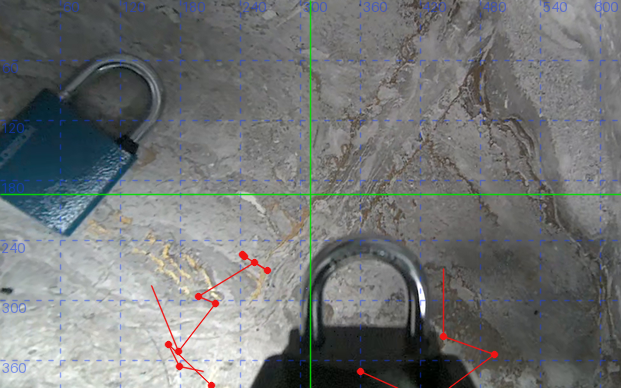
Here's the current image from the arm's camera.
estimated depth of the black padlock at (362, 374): 0.08 m
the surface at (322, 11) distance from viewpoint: 0.20 m
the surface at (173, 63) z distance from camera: 0.18 m
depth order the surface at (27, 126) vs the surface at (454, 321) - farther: the surface at (454, 321)
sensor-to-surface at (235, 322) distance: 0.21 m
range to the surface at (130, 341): 0.19 m
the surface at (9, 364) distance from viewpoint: 0.18 m
